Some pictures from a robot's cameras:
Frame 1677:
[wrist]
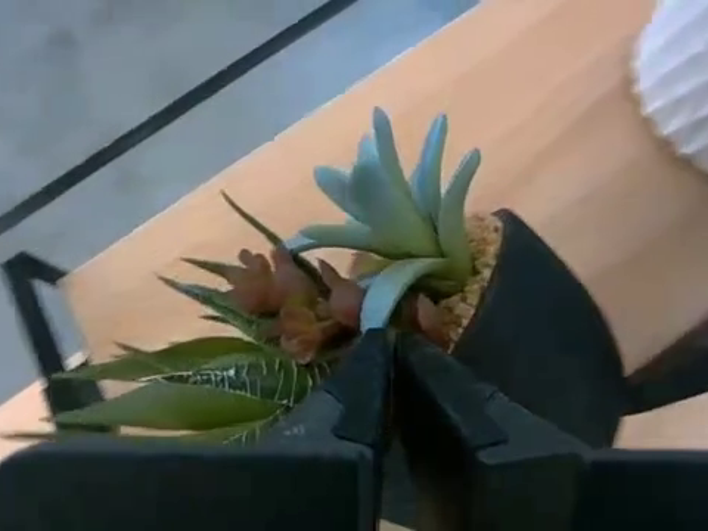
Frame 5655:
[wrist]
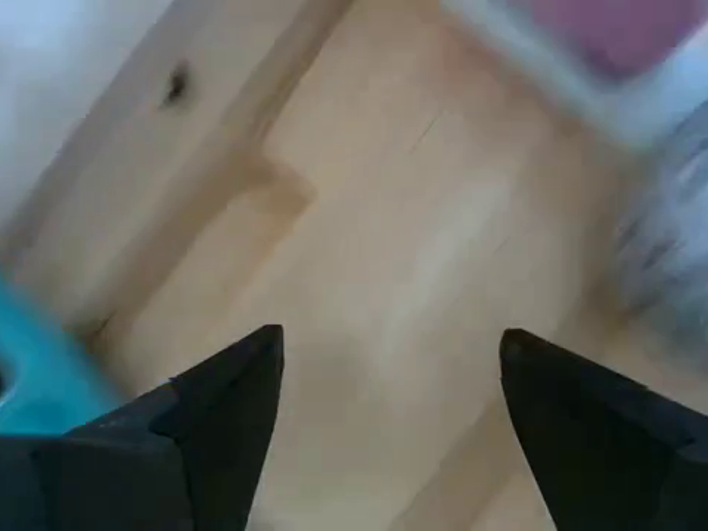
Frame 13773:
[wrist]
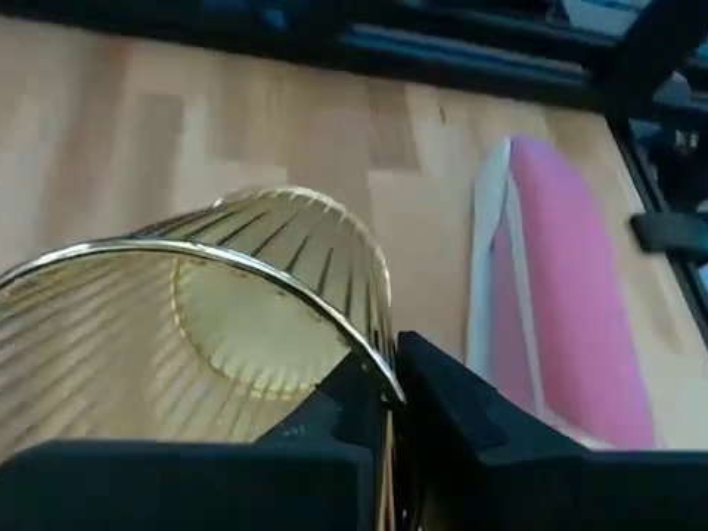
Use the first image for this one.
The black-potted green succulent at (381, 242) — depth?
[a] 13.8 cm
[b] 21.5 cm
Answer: a
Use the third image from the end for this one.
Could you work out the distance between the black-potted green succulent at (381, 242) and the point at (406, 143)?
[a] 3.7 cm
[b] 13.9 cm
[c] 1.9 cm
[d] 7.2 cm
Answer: b
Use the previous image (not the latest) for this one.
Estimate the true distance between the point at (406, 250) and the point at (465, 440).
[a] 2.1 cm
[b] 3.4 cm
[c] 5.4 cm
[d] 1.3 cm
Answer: c
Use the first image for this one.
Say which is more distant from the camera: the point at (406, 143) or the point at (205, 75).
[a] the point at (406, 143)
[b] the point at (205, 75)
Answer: b
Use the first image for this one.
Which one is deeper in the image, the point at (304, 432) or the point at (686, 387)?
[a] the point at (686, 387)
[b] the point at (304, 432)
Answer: a
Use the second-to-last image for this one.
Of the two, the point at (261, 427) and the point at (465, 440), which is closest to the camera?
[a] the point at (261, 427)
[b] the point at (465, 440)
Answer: a
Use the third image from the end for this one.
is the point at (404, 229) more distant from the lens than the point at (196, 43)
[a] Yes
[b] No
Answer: b
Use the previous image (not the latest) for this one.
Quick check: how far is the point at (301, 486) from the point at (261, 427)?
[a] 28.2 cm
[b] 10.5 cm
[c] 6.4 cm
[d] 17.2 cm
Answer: c
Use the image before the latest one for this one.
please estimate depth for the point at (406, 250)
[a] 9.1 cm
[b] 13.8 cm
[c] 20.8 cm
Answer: b
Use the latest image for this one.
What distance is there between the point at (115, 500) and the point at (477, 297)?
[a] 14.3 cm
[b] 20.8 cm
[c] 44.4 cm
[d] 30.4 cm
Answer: b
